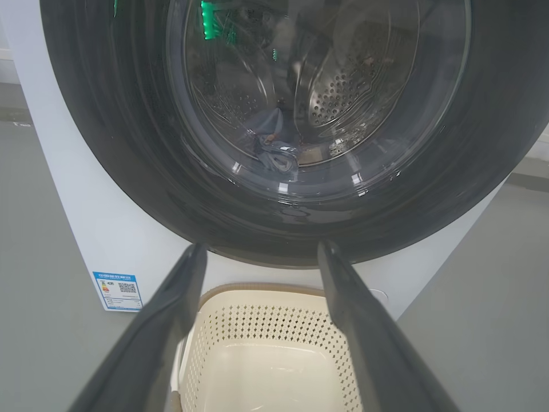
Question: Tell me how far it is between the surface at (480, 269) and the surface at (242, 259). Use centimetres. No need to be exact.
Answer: 72 cm

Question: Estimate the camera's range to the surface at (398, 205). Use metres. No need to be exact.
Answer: It's roughly 0.34 m from the lens.

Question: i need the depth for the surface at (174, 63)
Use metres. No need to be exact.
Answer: 0.27 m, roughly.

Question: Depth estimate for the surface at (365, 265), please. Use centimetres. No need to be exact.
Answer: Roughly 45 cm from the viewpoint.

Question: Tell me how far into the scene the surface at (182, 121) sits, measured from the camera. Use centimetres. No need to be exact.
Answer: 30 cm.

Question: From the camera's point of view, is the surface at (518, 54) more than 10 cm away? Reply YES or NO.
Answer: YES.

